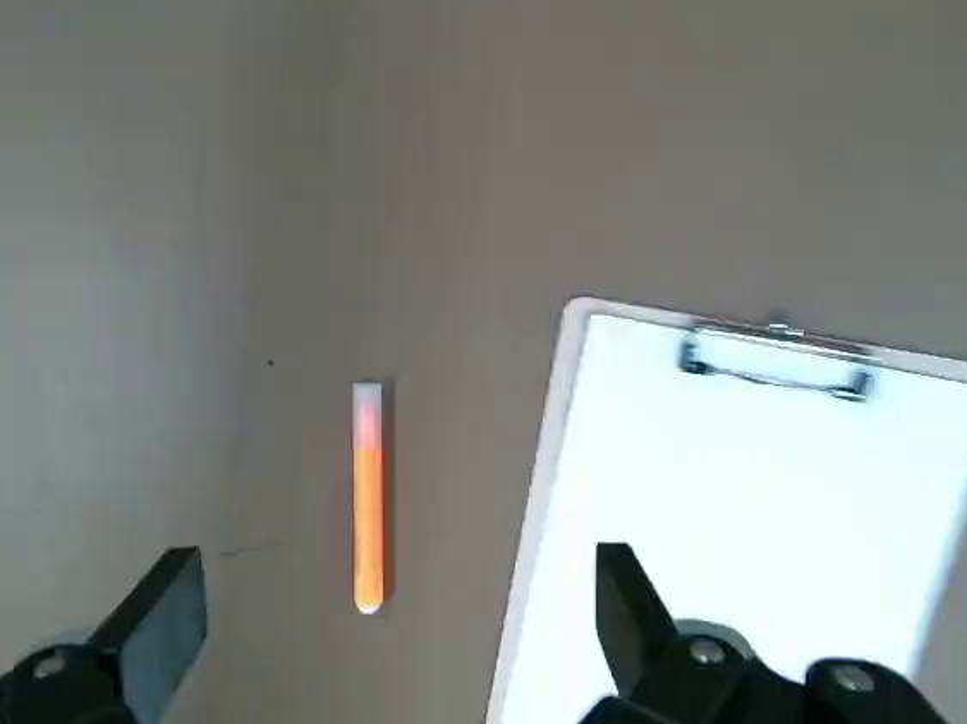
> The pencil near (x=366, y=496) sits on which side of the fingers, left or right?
left
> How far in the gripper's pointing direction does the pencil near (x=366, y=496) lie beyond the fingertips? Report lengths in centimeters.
21.3
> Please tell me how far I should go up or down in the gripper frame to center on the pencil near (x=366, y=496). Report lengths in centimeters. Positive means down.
7.3
